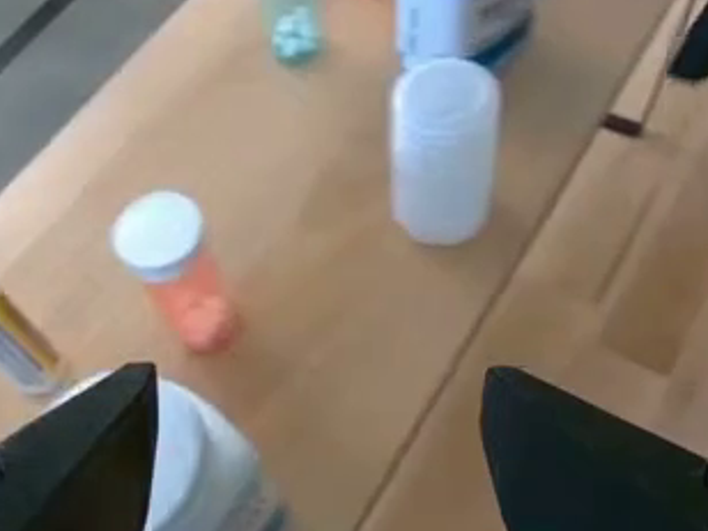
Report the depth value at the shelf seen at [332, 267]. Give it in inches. Approximately 10.6 inches.
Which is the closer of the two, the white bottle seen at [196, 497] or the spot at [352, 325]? The white bottle seen at [196, 497].
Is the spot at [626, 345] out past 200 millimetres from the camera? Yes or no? Yes.
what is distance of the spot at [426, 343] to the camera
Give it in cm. Approximately 25.3 centimetres.
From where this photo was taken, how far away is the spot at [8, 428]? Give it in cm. Approximately 24.4 centimetres.
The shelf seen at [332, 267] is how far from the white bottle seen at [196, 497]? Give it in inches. Approximately 5.1 inches.
